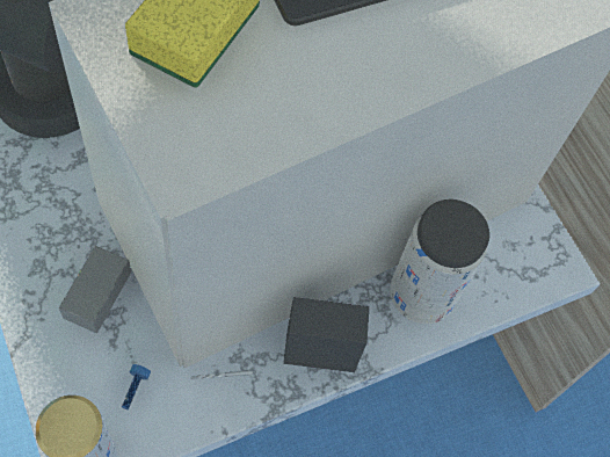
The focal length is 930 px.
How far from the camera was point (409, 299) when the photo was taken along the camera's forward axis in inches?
35.53

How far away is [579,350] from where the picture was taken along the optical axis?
4.714 ft

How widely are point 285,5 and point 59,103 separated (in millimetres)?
387

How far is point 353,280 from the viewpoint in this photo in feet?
3.08

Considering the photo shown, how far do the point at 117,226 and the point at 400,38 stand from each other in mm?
357

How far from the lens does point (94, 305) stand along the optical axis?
0.89 meters

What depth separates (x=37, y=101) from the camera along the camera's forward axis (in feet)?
3.22

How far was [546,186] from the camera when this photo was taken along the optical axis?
4.436ft

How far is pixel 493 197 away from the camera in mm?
940

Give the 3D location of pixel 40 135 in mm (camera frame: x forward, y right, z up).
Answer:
(993, -287, 101)

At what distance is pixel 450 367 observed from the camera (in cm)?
169.2

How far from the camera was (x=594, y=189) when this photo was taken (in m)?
1.24

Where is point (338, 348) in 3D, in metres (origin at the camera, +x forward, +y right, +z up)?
(0.857, 0.030, -0.110)

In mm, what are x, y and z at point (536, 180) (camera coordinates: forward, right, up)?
(964, 239, 50)
